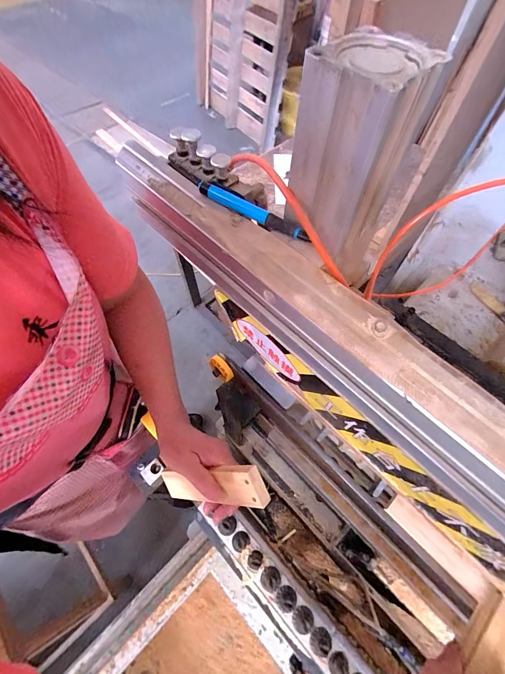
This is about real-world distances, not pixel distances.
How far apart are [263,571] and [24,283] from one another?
48.6 cm

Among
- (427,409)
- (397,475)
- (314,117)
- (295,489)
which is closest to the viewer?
(427,409)

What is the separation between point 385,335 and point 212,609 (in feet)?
4.096

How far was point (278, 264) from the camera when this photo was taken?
0.843ft

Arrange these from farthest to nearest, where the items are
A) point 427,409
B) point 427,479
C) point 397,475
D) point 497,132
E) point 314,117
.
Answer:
point 497,132 → point 397,475 → point 427,479 → point 314,117 → point 427,409

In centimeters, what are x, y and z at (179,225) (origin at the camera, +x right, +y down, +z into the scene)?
(-7.7, -11.8, 31.6)

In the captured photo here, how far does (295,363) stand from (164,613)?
0.929 meters

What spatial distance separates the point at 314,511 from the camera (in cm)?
76.6

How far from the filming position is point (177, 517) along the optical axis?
3.814 feet

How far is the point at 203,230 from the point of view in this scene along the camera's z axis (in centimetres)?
28.5

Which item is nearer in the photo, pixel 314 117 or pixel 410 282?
pixel 314 117

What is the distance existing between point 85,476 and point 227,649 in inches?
37.83

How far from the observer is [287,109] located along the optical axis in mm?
1708

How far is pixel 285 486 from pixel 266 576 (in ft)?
1.210

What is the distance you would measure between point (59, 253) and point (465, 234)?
75.7 cm

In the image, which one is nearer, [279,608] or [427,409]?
[427,409]

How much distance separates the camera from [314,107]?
0.215 meters

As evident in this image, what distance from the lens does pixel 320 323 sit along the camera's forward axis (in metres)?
0.232

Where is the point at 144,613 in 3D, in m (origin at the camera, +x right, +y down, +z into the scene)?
(-0.295, 0.755, 0.822)

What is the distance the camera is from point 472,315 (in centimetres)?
66.2

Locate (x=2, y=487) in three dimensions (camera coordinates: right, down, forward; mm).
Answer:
(-191, 115, 230)

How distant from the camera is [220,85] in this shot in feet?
6.017

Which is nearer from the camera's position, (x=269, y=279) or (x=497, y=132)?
(x=269, y=279)
